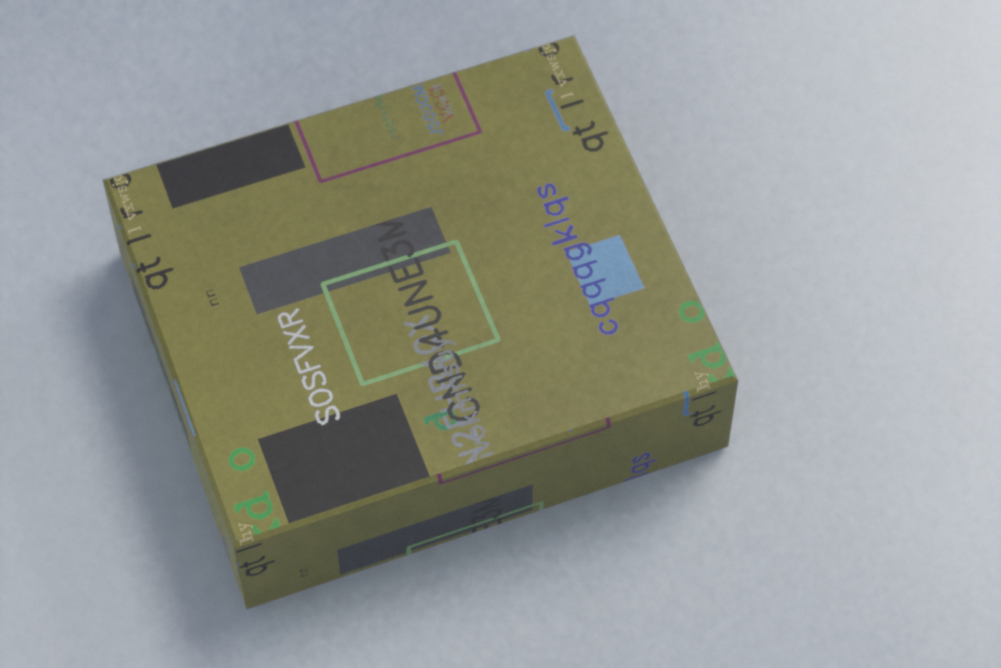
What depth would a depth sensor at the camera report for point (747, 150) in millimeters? That's 498mm.
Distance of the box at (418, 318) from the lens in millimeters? Maybe 451mm.
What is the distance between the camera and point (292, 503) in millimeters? It's 434mm away.
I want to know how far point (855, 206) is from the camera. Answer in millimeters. Close to 492mm.
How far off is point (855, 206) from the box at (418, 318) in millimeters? Around 91mm, point to point.
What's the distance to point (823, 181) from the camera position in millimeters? 495mm.
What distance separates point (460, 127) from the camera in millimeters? Around 470mm.
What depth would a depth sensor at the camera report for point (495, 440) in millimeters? Its depth is about 440mm.
